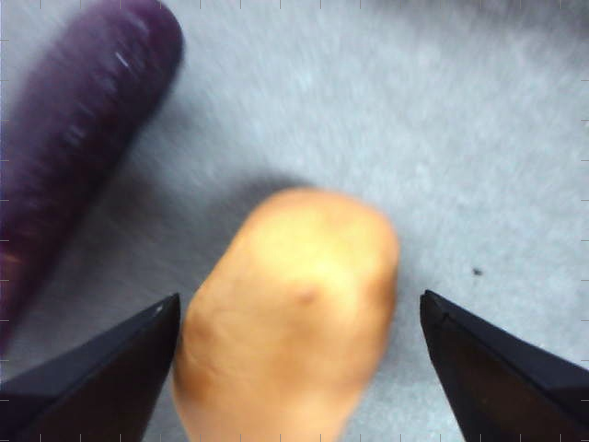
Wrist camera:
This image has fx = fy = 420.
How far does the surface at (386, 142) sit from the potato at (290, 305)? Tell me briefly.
They're about 90 millimeters apart.
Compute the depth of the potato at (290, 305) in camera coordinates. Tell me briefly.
Close to 107 millimeters.
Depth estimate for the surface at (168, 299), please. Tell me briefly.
Close to 124 millimeters.
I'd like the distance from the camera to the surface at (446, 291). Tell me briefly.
The camera is 160 millimeters from the surface at (446, 291).
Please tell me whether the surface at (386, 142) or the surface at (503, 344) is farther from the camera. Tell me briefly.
The farther one is the surface at (386, 142).
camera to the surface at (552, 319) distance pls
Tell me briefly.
The camera is 157 millimeters from the surface at (552, 319).
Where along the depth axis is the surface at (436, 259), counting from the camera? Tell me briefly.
It's about 162 millimeters away.
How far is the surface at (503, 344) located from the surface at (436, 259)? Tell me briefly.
Looks like 68 millimeters.
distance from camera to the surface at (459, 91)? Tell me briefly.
I'd estimate 171 millimeters.
